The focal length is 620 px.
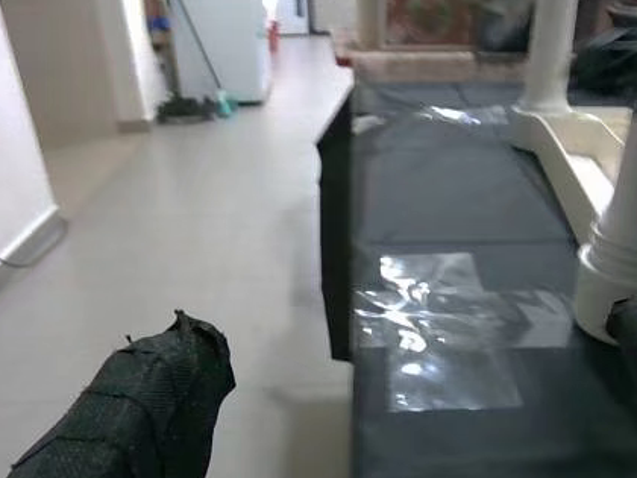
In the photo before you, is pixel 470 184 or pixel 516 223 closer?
pixel 516 223

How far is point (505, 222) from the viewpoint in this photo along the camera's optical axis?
0.44 m

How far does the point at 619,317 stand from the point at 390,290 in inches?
10.01

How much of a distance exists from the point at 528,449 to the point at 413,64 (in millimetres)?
1046

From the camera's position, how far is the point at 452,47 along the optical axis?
3.982 feet

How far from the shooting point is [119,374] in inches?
3.13

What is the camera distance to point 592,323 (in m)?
0.29

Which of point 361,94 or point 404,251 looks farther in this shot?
point 361,94

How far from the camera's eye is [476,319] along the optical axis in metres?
0.32

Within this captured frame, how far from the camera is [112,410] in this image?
7.2 centimetres

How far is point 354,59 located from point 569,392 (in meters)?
1.01

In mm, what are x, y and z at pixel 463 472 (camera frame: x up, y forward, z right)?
(-87, 220, 54)

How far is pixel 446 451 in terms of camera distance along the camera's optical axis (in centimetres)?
23.1

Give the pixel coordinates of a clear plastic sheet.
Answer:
[455,319]

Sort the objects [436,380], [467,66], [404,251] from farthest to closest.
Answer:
1. [467,66]
2. [404,251]
3. [436,380]

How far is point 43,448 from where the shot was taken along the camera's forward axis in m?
0.07

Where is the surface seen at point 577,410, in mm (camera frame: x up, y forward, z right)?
(-73, 250, 110)

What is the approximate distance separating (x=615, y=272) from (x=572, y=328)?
0.06 m
